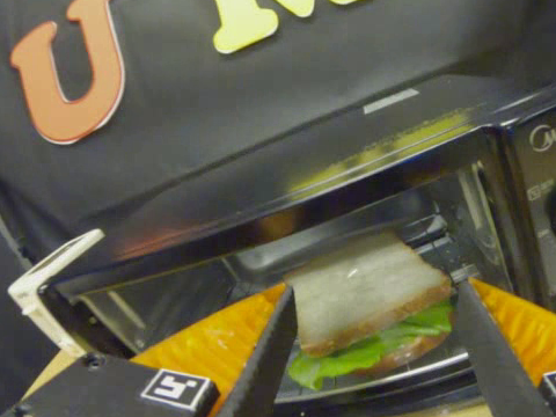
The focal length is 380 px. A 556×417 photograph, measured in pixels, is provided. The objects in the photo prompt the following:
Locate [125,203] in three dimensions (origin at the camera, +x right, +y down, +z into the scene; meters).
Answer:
(-0.297, 0.001, 0.686)

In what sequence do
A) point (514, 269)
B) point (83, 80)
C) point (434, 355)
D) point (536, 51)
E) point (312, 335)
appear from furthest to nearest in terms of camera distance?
point (83, 80) → point (536, 51) → point (312, 335) → point (434, 355) → point (514, 269)

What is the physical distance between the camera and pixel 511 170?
13.2cm

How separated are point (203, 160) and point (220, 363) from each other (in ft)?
1.826

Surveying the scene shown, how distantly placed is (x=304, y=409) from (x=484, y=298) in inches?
7.40

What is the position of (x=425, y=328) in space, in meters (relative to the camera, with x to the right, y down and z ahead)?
(0.100, 0.103, 0.245)

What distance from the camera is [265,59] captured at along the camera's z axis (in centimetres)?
56.1

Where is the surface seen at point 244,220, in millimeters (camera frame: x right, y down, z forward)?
(-15, 7, 172)

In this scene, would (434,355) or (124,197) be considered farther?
(124,197)

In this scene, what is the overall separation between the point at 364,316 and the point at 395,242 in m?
0.106

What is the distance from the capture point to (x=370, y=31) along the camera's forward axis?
519mm

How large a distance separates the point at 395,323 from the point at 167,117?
524 mm

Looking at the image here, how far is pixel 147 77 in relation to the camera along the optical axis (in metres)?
0.589

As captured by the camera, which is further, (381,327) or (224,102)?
(224,102)

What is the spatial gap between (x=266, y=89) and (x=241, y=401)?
56.2cm

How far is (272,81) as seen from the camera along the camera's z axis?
571mm

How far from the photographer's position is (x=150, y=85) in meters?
0.594

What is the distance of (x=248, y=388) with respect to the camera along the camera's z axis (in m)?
0.091

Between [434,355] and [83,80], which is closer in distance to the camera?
[434,355]

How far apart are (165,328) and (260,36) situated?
49.9 cm

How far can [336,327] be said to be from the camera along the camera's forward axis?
268 mm

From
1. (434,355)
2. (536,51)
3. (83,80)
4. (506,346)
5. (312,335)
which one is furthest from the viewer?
(83,80)

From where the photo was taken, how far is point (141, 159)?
0.649 meters
